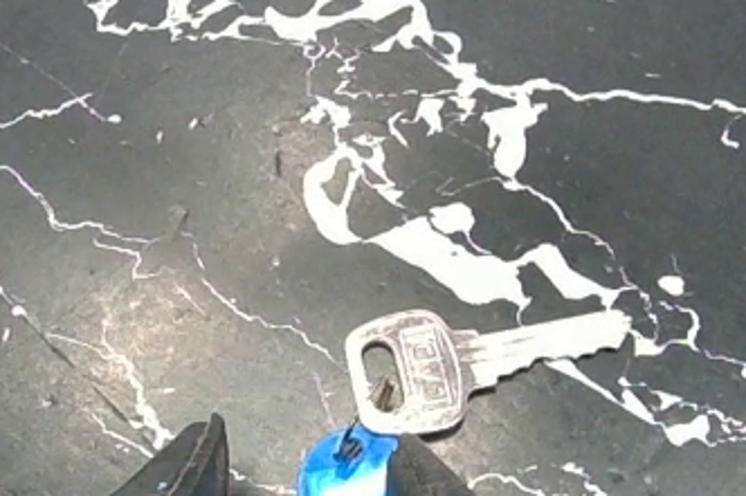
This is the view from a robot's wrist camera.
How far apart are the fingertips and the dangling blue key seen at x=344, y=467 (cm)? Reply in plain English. The Euclidean distance from the gripper fingertips to the dangling blue key is 0.9 centimeters.
